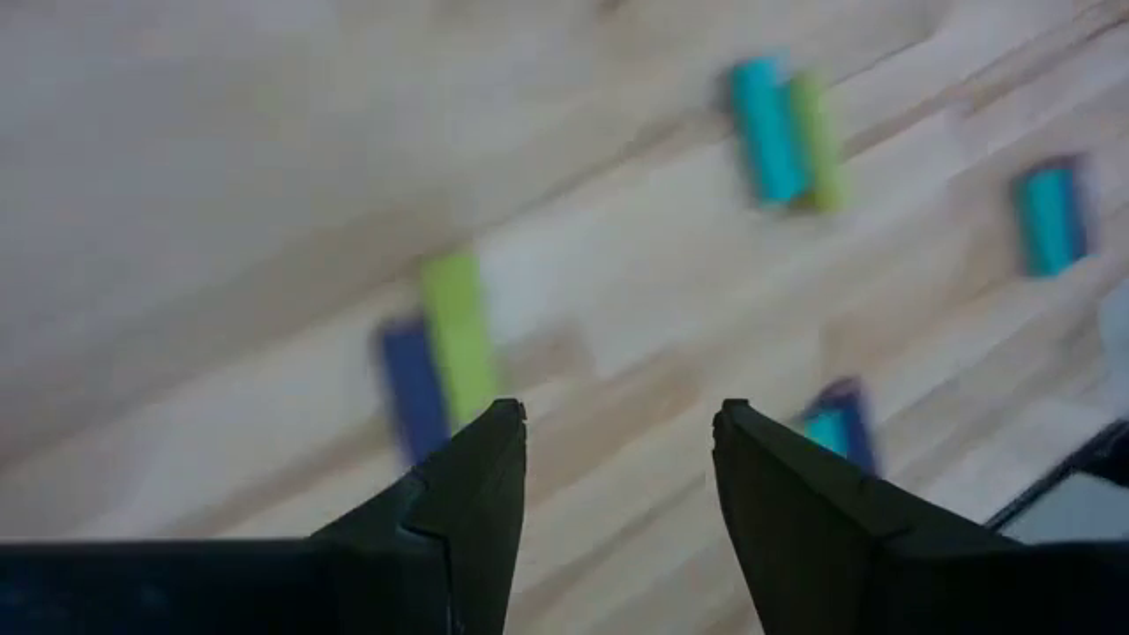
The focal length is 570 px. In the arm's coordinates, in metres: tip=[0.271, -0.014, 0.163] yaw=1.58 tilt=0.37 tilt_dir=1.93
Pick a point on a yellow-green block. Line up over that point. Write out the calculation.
Yellow-green block: pixel (448, 276)
Where the gripper would land: (468, 289)
Error right in the image ~ -0.009 m
Error up in the image ~ 0.006 m
Image right, in the arm's axes = (cos(yaw), sin(yaw)) = (cos(1.58), sin(1.58)) = (-0.009, 1.000)
Image up, in the arm's axes = (-sin(yaw), cos(yaw)) = (-1.000, -0.009)
Move = error right * image right + error up * image up = -0.009 * (-0.009, 1.000) + 0.006 * (-1.000, -0.009) = (-0.006, -0.009) m
Target = tip + move = (0.271, -0.014) + (-0.006, -0.009) = (0.265, -0.023) m
Length of the move = sqrt((-0.006)**2 + (-0.009)**2) = 0.011 m
Already lined up (within 0.02 m)? 0.011 < 0.02, so yes
